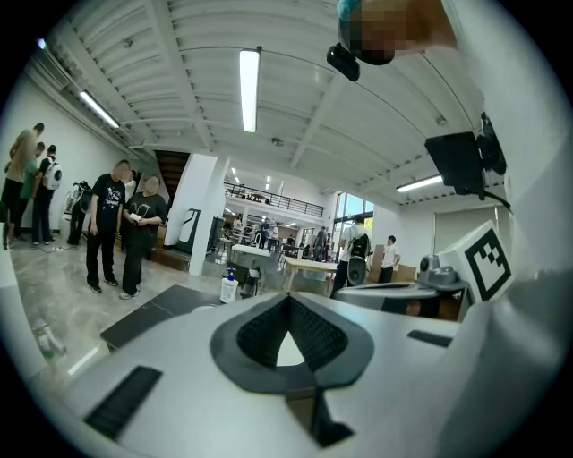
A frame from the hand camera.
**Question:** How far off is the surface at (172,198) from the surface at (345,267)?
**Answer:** 471 centimetres

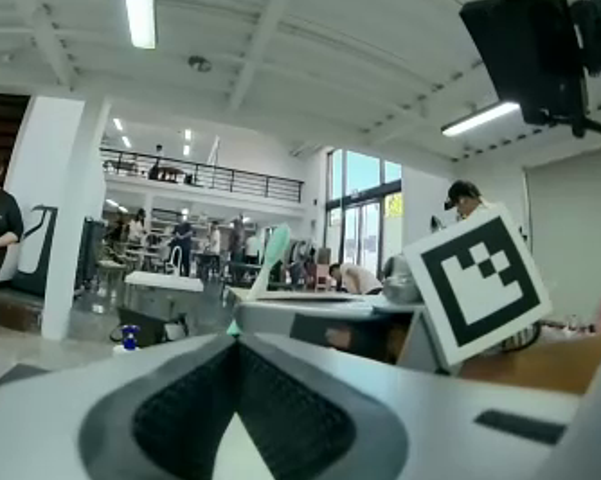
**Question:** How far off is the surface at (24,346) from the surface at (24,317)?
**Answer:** 41 centimetres

